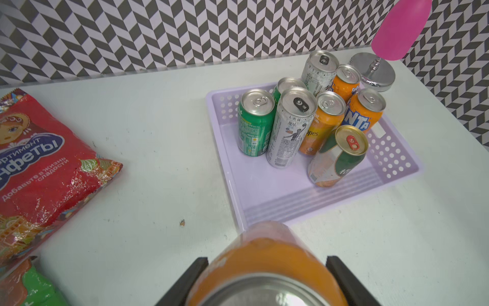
When swapping the green can at (257, 105) and the orange can at (331, 106), which object travels toward the left of the frame: the orange can at (331, 106) or the green can at (257, 105)? Answer in JSON.
=> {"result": "the orange can"}
If the image were rotated a full 360 degrees, which side would the orange can at (331, 106) be on, left or right? Answer in JSON.
=> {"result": "right"}
